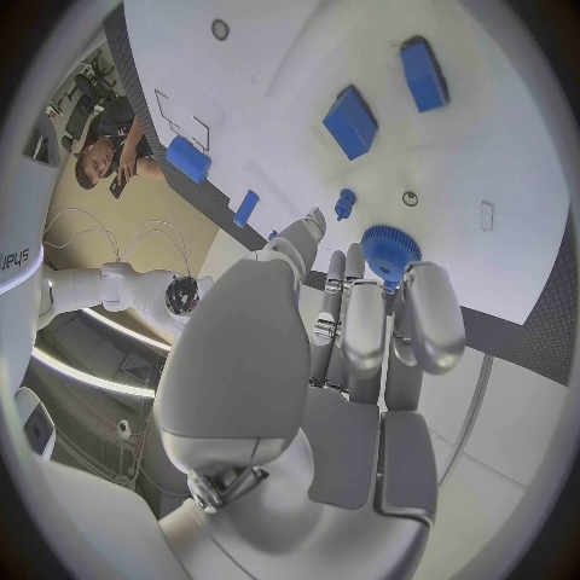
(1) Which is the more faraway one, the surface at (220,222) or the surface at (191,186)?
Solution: surface at (220,222)
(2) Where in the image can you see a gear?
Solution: (389,250)
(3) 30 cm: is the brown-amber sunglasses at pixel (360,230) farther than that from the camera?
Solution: no brown-amber sunglasses in this image
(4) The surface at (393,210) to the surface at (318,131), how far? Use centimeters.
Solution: 7.4
